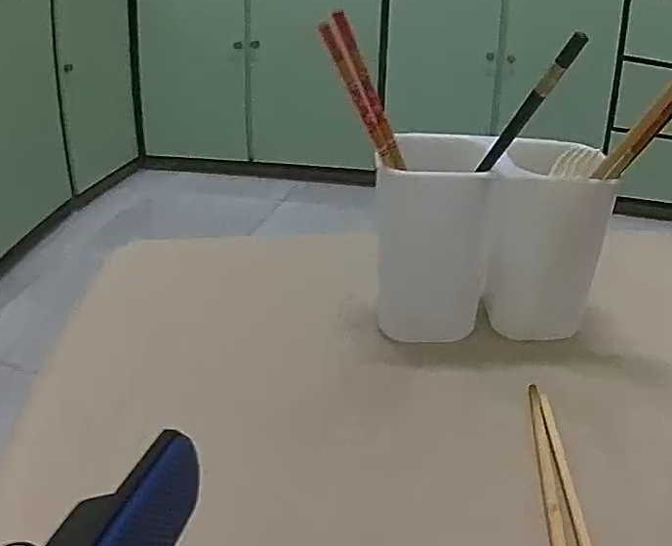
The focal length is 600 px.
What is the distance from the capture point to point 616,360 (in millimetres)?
365

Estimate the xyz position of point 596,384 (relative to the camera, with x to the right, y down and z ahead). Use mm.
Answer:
(161, 72, 345)

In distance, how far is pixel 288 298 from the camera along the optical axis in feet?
1.460

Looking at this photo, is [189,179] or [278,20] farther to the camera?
[189,179]

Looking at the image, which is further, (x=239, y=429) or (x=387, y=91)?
(x=387, y=91)

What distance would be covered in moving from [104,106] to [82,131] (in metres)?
0.149

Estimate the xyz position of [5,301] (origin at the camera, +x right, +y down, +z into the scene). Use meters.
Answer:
(-0.876, 0.078, 1.400)

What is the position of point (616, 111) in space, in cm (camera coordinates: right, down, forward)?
(85.5, -50.4, 165.2)

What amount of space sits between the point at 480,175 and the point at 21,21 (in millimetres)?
1617

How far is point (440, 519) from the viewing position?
267 mm

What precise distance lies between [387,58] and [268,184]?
0.599 metres

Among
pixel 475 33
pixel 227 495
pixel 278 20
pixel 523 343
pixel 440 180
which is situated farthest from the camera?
pixel 278 20

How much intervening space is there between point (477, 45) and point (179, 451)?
179.5 centimetres

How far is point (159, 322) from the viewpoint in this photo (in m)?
0.419

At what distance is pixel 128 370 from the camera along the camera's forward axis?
37.2 cm

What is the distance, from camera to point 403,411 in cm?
33.5

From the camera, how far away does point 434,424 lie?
32.5 centimetres

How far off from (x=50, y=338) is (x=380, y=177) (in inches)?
46.24

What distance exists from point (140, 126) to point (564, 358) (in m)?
2.091

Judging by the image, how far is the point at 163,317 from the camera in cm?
42.4

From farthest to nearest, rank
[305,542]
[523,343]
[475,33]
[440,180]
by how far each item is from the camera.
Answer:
[475,33], [523,343], [440,180], [305,542]

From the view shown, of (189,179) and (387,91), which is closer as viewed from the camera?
(387,91)

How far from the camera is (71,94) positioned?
1.730 m
